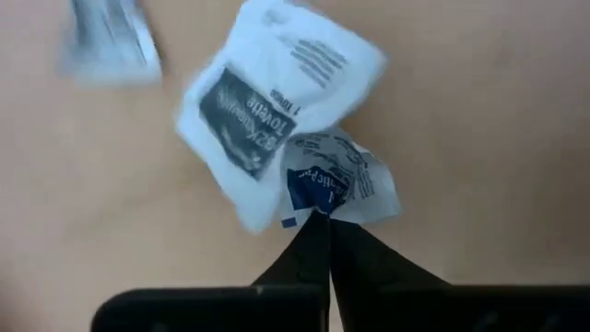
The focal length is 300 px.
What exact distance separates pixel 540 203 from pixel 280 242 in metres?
0.093

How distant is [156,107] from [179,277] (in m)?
0.069

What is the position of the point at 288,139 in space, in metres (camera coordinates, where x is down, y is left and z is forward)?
(-0.009, 0.003, 0.089)

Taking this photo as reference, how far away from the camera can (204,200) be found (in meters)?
0.108

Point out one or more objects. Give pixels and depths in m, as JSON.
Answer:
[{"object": "dark grey label", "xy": [265, 103], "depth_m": 0.086}]

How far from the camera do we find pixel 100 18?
9.0cm

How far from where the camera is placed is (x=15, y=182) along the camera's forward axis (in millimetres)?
110

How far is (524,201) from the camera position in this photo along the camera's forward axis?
0.103m

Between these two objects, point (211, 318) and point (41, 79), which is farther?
point (41, 79)

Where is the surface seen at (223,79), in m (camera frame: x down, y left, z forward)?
(-0.027, 0.022, 0.089)

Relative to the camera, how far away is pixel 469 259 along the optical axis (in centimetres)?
11.2

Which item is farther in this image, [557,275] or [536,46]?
[557,275]

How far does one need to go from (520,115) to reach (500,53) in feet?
0.068

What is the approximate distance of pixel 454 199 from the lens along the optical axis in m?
0.103

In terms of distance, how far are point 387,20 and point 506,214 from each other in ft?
0.257

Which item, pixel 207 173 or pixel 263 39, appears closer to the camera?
pixel 263 39

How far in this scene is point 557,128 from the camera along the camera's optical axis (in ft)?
0.306

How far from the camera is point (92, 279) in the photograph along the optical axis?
4.89 inches
